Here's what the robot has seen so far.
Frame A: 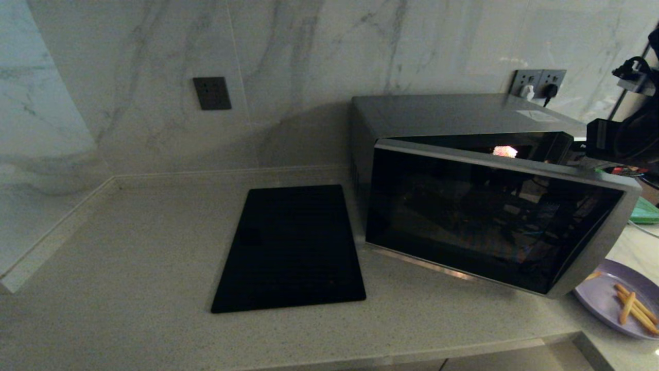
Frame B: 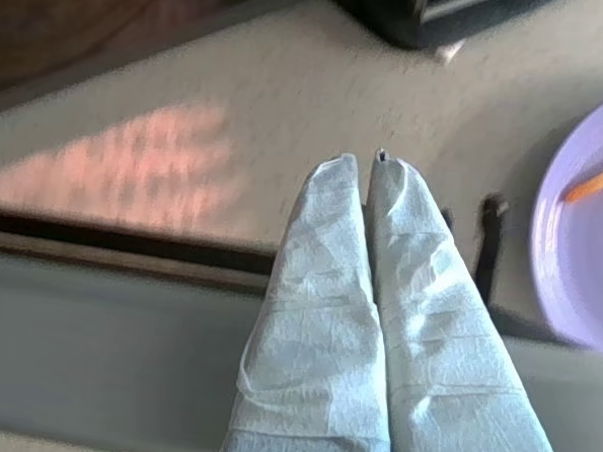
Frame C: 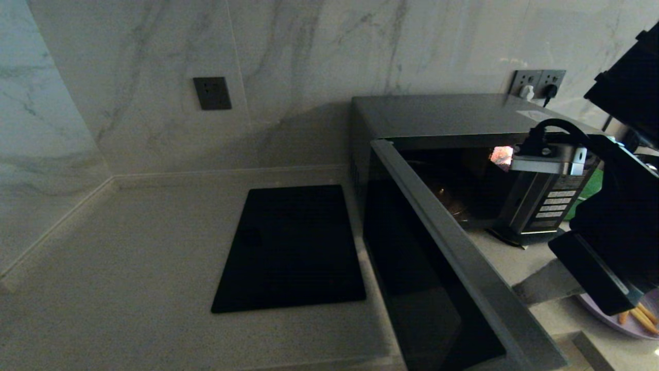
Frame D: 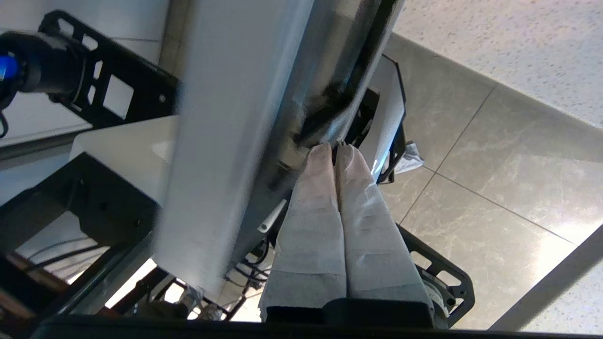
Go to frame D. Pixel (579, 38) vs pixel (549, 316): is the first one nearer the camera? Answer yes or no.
yes

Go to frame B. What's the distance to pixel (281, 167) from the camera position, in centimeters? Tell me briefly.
Roughly 41.2 centimetres from the viewpoint.

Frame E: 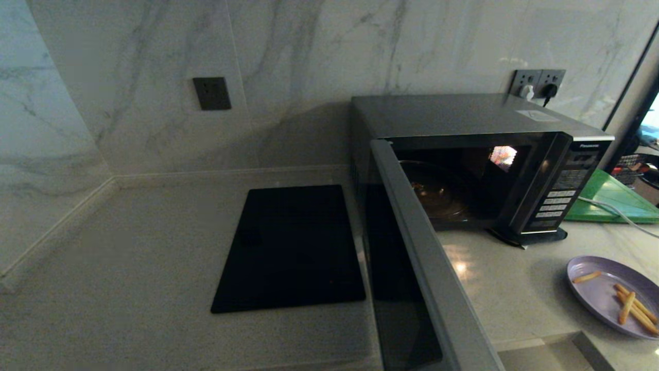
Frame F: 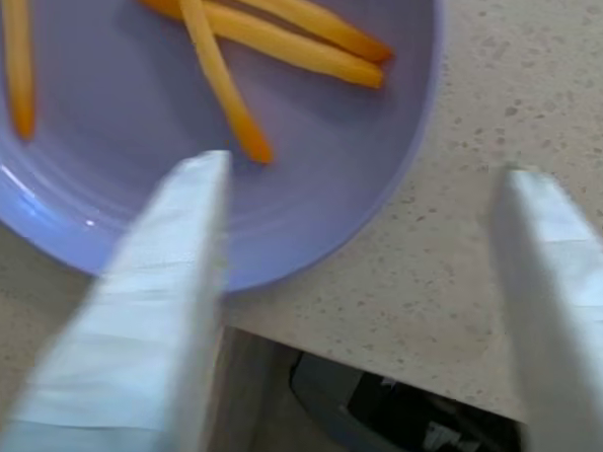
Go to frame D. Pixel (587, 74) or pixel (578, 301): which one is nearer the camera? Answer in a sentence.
It's pixel (587, 74).

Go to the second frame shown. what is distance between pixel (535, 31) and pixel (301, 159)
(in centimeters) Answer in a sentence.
That's roughly 16.5 centimetres.

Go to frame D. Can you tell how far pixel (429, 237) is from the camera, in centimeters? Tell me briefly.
Around 115.2 centimetres.

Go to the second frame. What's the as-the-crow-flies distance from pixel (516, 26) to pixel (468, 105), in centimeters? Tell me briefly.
About 5.8 centimetres apart.

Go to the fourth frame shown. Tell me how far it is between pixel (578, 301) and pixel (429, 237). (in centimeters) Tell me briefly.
Approximately 81.0 centimetres.

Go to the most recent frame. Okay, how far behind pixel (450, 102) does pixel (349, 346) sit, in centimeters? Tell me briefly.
Around 5.4 centimetres, I think.

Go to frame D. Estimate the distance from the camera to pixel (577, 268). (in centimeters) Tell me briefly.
35.5 centimetres from the camera.

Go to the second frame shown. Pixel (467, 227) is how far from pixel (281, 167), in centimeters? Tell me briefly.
roughly 12.1 centimetres

